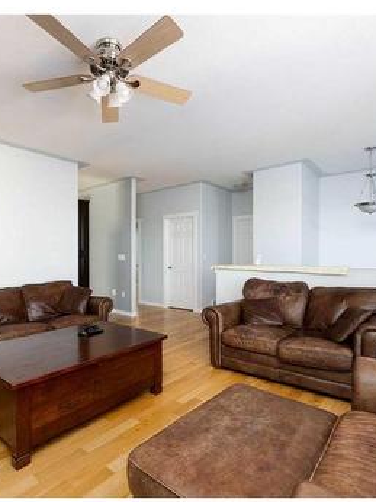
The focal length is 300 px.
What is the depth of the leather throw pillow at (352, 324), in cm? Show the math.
Endpoints: (330, 340), (366, 307)
True span ≈ 39.9 cm
Apparent span = sqrt((366 - 330)^2 + (340 - 307)^2) = 49 px
Depth = focal length * true span / apparent span = 300 * 39.9 / 49 = 244.3 cm
